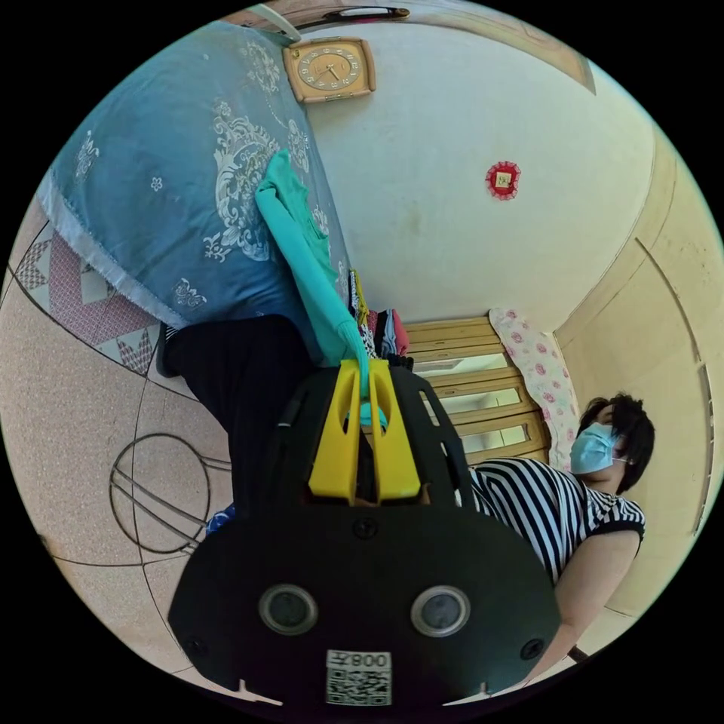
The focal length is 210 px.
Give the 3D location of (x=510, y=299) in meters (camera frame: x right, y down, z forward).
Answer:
(1.878, -0.870, 2.284)

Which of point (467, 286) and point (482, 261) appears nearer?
point (482, 261)

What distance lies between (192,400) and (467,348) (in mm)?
2644

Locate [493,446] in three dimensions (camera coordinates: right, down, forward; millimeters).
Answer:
(1386, 854, 1947)

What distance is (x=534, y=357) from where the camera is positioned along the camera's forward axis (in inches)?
83.44

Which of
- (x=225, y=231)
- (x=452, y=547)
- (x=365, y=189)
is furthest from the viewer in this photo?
(x=365, y=189)

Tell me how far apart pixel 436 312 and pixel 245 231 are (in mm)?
2548

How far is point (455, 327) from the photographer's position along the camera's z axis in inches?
100.92

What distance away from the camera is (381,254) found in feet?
5.753

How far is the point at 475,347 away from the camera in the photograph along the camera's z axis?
2.380m

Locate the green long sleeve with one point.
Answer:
(302, 249)

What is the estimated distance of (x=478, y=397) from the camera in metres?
2.234

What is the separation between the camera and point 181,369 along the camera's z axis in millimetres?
481

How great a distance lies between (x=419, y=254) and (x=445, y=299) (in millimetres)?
780

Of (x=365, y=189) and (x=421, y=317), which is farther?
(x=421, y=317)

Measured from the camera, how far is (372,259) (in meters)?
1.801

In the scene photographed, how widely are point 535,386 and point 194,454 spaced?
3.052 metres

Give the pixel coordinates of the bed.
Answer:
(150, 173)

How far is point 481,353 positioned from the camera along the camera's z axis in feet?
7.657
